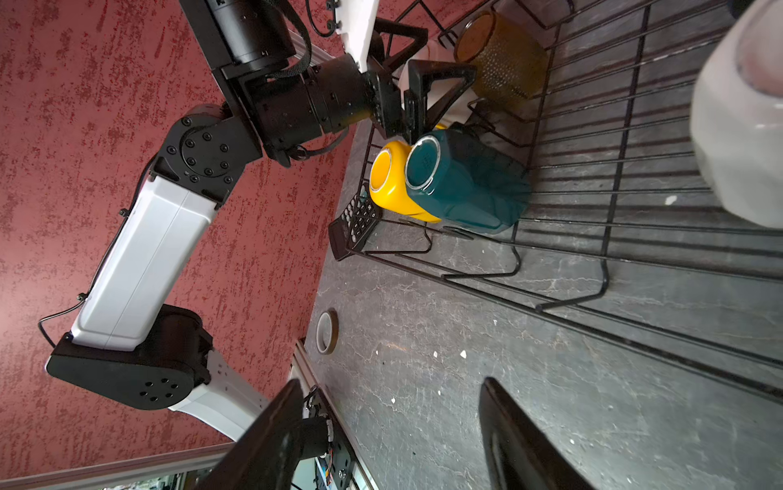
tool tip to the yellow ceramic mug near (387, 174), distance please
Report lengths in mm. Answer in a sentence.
The separation between the fingertips and the yellow ceramic mug near (387, 174) measures 264 millimetres.
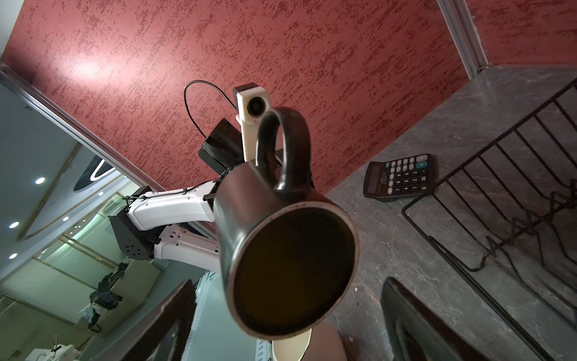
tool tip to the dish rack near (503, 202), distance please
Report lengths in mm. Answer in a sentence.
The separation between the fingertips and the dish rack near (503, 202) measures 423 millimetres.
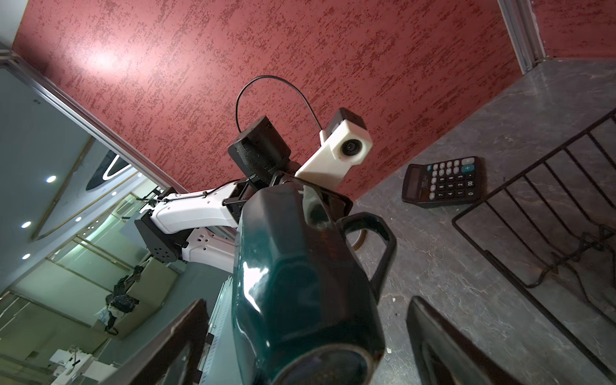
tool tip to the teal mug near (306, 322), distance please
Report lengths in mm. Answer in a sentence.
The separation between the fingertips and the teal mug near (306, 322) measures 11 millimetres.
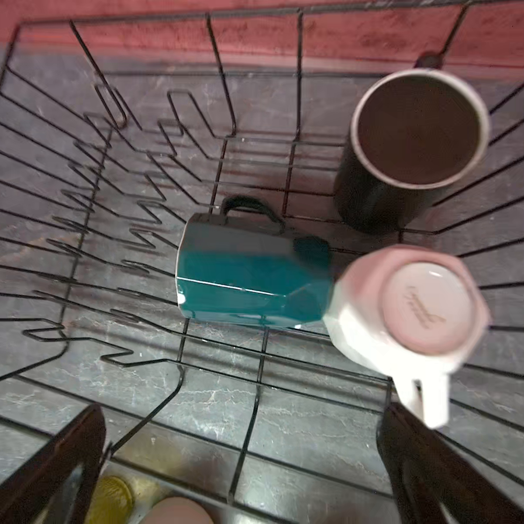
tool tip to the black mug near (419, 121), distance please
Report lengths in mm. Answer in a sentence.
The separation between the fingertips and the black mug near (419, 121) measures 202 millimetres.
